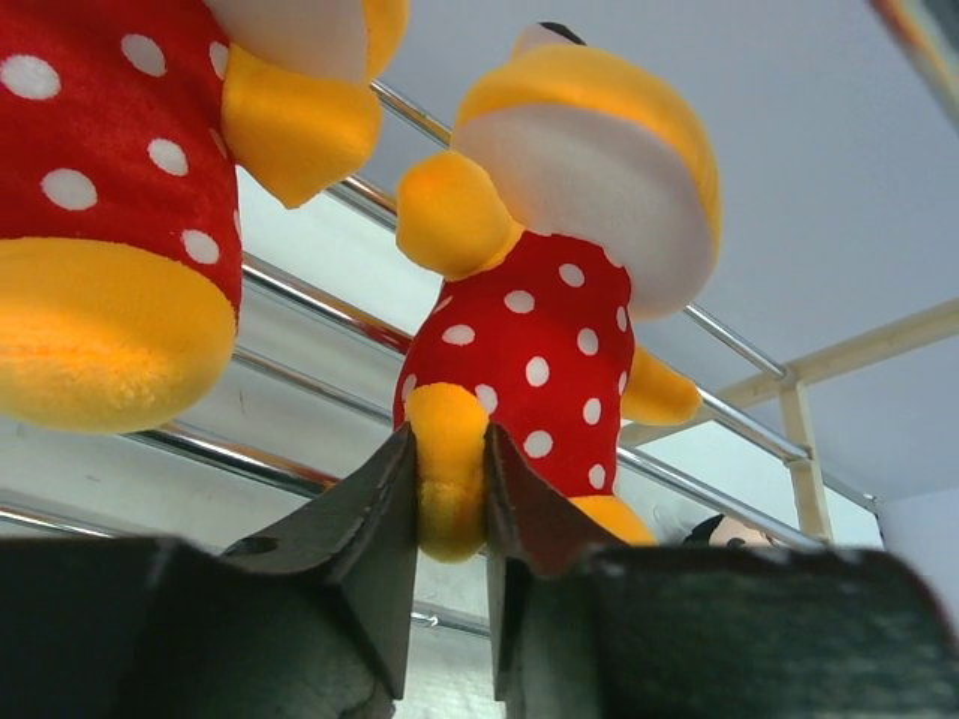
**Question:** How far to the side of the end effector does the red dotted dress at column 531, row 333 lie? Answer in mm.
**Answer:** 19 mm right

**Question:** The red dotted dress at column 531, row 333 — how far ahead of the fingertips along the approach axis? Answer in mm.
**Answer:** approx. 22 mm

**Question:** tool tip to the toy at column 135, row 104, distance please
Answer in mm.
**Answer:** approx. 98 mm

